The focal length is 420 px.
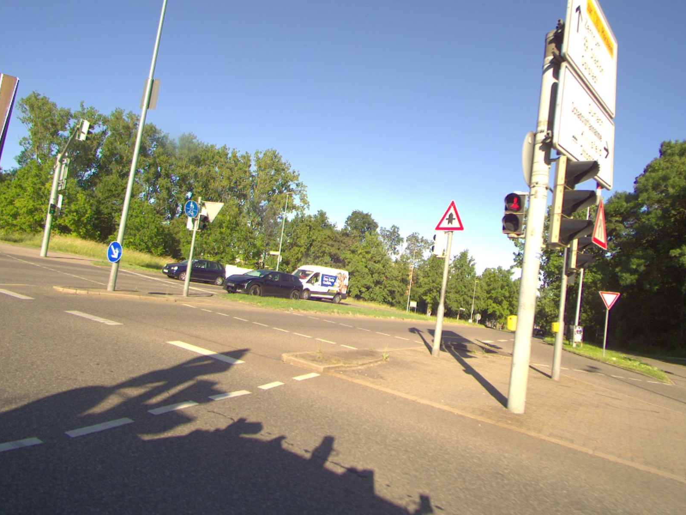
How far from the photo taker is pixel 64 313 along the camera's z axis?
8.30 metres

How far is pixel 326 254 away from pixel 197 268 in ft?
166

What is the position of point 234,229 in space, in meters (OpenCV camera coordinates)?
(-17.72, -4.33, 70.26)

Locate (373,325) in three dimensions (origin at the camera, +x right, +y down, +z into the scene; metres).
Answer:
(1.22, 2.59, 16.74)

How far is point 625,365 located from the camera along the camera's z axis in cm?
1590

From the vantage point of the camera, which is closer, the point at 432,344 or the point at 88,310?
the point at 88,310

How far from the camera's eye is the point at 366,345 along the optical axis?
402 inches

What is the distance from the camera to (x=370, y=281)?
240ft

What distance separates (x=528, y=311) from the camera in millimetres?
5485

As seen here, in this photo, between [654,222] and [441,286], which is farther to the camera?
[441,286]

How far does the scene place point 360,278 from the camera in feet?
243

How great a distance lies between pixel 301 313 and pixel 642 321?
30.7 meters

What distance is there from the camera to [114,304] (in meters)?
10.4

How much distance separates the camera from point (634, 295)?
35.4m

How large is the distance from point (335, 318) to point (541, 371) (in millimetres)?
8316

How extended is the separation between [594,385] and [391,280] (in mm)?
66490

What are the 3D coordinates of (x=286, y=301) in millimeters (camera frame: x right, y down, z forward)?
(-2582, 1962, 19677)

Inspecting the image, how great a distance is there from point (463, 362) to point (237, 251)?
62588 mm

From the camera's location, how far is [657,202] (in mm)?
22220

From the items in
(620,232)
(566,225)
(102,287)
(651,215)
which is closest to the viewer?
(566,225)

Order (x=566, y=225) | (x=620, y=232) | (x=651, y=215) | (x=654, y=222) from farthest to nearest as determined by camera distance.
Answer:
(x=620, y=232), (x=651, y=215), (x=654, y=222), (x=566, y=225)

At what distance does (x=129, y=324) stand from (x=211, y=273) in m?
19.7

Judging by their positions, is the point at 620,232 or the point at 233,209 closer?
the point at 620,232
